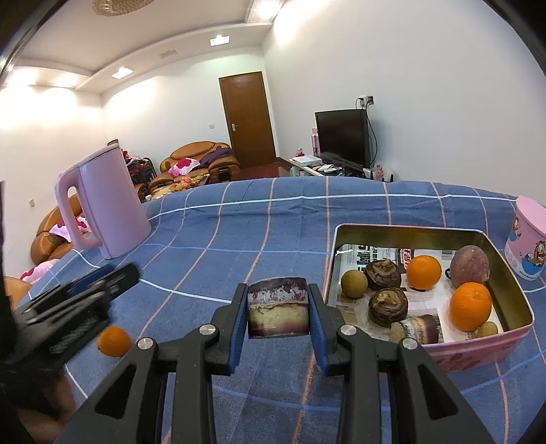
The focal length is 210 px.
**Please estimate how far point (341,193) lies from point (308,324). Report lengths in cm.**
Best guess: 23.9 centimeters.

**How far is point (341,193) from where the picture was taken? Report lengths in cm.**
29.5 centimeters.

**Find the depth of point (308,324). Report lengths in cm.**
9.6 centimeters.

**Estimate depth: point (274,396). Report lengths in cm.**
The camera is 12.1 centimeters from point (274,396).

